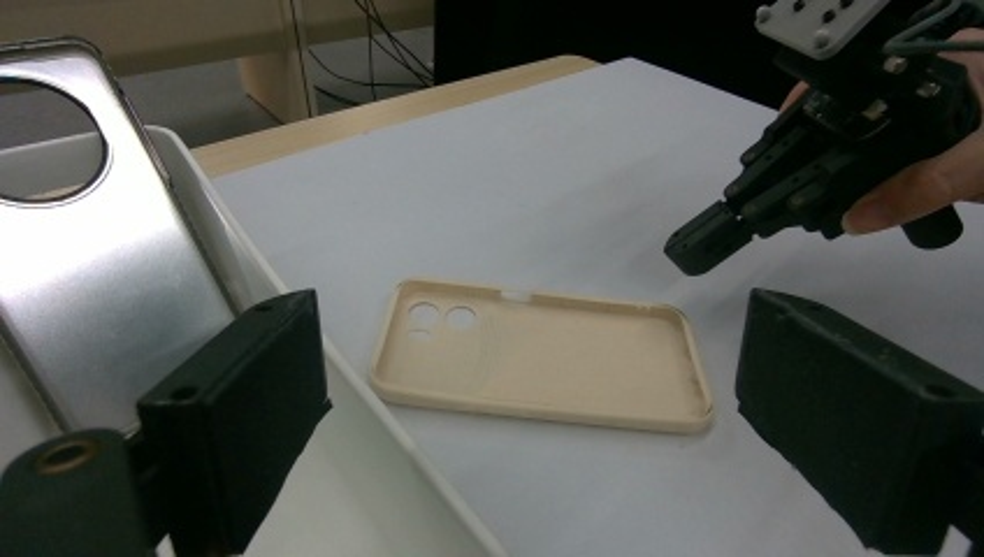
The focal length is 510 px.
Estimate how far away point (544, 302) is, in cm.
29.8
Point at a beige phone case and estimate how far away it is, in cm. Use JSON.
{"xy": [546, 353], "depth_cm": 26.9}
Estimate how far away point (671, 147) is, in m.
0.478
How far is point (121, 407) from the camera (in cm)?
21.7
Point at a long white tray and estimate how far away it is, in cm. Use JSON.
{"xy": [384, 463], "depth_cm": 14.5}
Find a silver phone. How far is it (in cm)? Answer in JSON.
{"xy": [105, 279], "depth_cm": 21.9}
